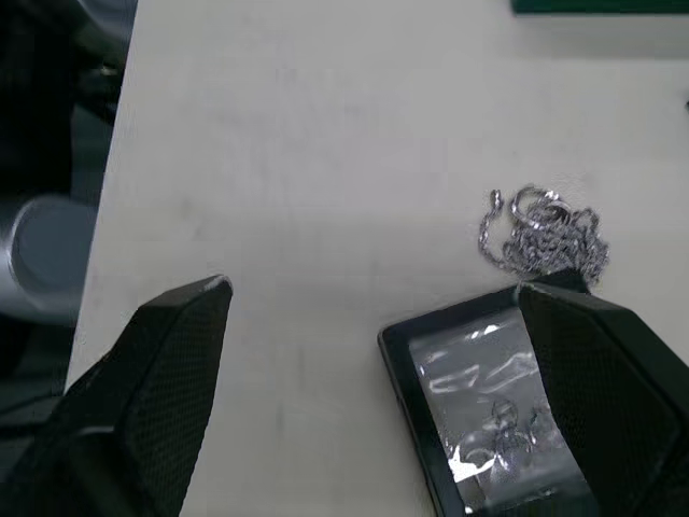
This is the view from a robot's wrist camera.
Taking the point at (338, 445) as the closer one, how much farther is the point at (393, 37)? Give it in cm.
approximately 4.4 centimetres
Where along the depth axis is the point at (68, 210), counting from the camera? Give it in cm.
approximately 28.6 centimetres
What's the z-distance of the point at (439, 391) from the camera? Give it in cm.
approximately 13.1 centimetres
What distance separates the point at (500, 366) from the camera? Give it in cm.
approximately 13.7 centimetres
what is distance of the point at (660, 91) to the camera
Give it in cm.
approximately 16.9 centimetres
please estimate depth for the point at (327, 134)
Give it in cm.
approximately 16.5 centimetres
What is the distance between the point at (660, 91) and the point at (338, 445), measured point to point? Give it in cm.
approximately 18.5 centimetres
